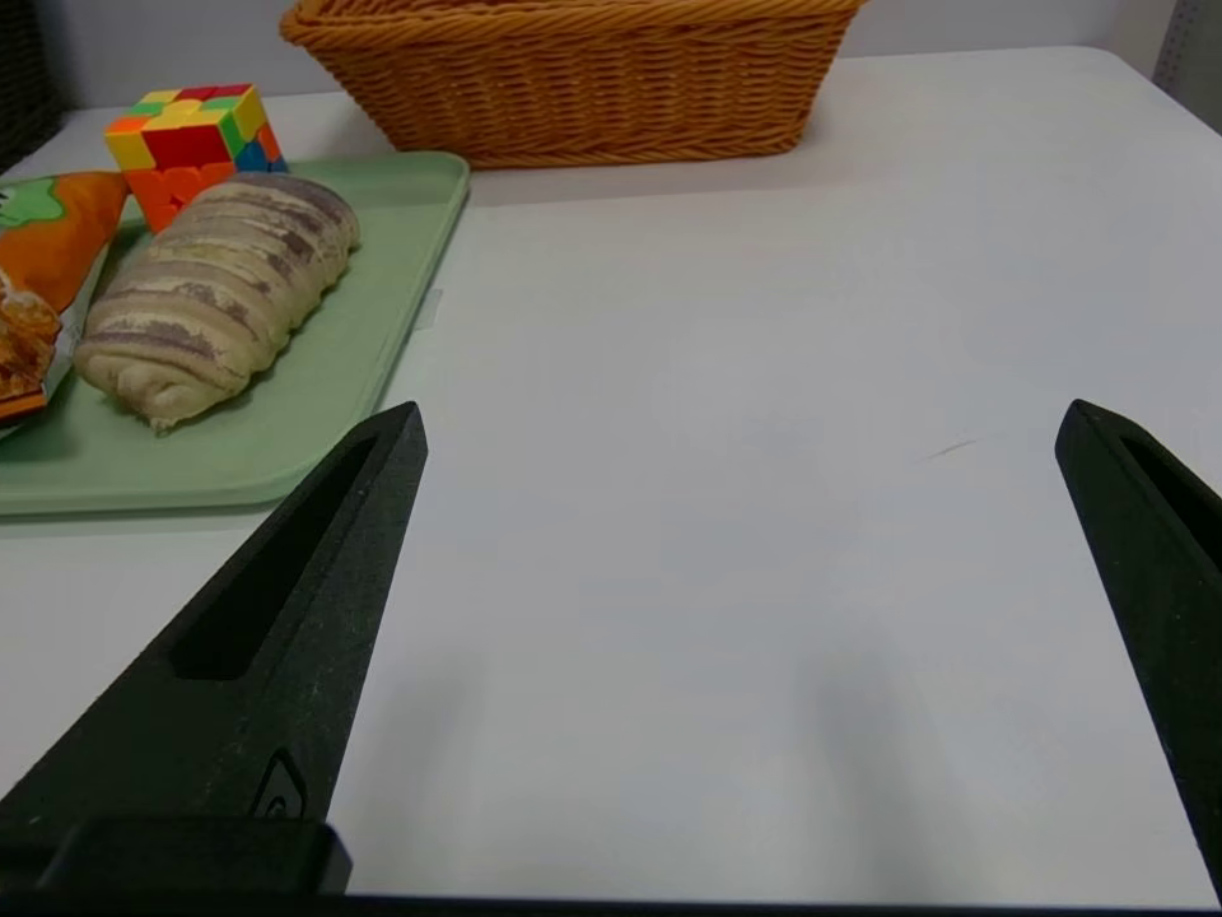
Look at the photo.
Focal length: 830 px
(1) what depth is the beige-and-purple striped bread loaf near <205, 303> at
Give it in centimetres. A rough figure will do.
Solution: 29cm
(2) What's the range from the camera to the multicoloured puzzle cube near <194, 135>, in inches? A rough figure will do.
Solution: 15in
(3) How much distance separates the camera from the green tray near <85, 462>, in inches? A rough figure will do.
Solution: 11in
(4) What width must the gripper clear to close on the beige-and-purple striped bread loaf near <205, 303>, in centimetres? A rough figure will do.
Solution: 7cm
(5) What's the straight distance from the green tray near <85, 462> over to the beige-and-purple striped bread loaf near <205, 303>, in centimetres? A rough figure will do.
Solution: 7cm
